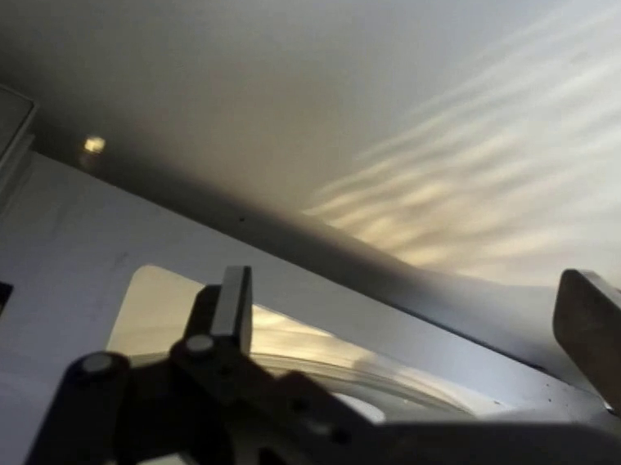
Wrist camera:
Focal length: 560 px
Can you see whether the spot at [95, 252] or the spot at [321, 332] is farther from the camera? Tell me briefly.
I think the spot at [321, 332].
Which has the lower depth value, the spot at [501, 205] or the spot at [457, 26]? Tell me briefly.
It looks like the spot at [457, 26] is nearer.
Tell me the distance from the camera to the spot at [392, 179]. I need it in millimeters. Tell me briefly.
Roughly 224 mm.
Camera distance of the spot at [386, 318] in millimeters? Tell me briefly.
Close to 270 mm.
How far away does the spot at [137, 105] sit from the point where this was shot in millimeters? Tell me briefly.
The camera is 206 mm from the spot at [137, 105].
